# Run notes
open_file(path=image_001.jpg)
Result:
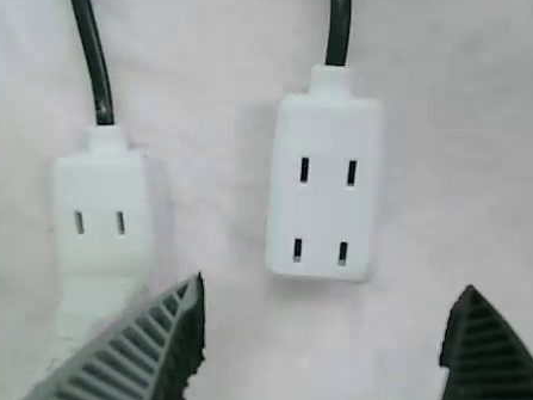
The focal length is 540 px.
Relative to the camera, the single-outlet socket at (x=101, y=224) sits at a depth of 6.0 in.
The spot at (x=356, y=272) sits 6.0 in from the camera.
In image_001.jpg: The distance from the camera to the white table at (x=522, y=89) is 5.9 in.
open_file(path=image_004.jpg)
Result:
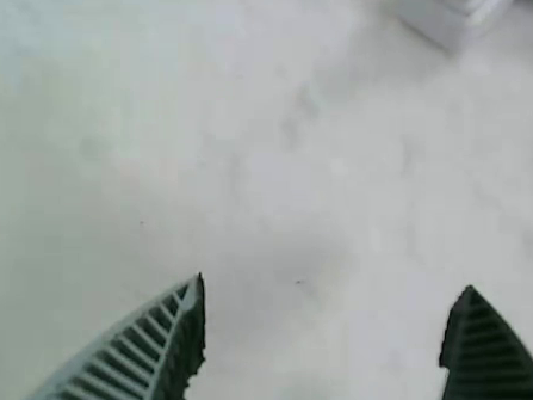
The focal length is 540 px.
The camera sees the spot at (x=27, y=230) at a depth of 7.6 in.
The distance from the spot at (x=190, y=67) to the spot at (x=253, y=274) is 3.1 in.
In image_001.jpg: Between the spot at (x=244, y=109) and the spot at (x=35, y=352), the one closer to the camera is the spot at (x=244, y=109).
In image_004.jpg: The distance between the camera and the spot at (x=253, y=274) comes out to 6.8 in.
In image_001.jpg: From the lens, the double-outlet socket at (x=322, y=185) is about 5.8 in away.
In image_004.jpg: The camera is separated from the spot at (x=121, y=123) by 7.6 in.
